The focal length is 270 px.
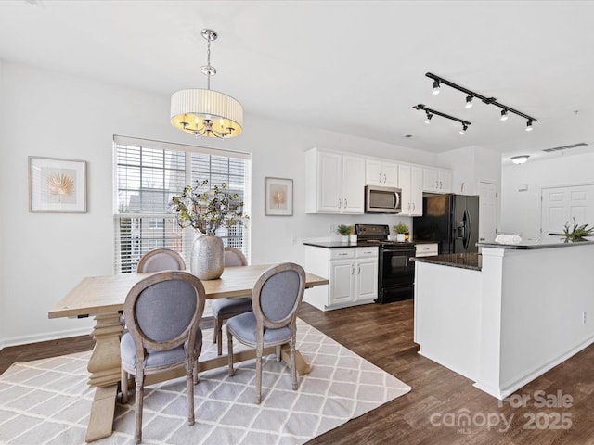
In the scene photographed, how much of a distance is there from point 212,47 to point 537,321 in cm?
363

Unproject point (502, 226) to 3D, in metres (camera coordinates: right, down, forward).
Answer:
(5.42, 0.11, 7.09)

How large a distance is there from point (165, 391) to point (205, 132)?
6.66ft

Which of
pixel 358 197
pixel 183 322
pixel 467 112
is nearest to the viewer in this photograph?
pixel 183 322

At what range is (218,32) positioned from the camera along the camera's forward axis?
2137 mm

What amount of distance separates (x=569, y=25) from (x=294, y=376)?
3324 mm

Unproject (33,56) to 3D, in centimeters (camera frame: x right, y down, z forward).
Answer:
(-247, -156, 252)

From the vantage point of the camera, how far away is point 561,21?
196 centimetres

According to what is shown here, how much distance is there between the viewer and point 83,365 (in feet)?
7.69

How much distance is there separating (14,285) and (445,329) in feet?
13.8

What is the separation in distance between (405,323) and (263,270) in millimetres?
2032

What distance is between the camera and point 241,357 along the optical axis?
2.30m

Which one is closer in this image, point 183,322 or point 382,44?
point 183,322

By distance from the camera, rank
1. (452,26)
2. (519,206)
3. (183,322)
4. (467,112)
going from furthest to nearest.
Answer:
(519,206), (467,112), (452,26), (183,322)

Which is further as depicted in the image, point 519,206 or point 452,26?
point 519,206

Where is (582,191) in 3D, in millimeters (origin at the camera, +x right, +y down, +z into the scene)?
(6031, -657, 5684)

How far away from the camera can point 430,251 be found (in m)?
4.82

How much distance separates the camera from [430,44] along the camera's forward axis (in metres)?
2.24

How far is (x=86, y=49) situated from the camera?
2398 millimetres

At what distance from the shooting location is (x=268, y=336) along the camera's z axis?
6.34 feet

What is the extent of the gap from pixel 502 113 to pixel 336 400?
12.9 feet

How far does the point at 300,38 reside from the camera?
2.20 m

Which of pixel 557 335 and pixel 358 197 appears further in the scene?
pixel 358 197
